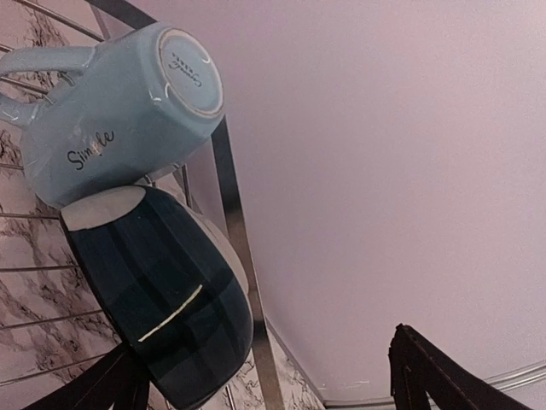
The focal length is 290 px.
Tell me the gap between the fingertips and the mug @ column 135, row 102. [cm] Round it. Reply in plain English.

The distance separating the mug @ column 135, row 102 from the fingertips is 10 centimetres.

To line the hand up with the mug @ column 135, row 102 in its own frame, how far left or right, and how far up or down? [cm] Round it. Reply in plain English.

The alignment correction needed for the mug @ column 135, row 102 in the gripper's own frame is 5 centimetres left and 8 centimetres up.

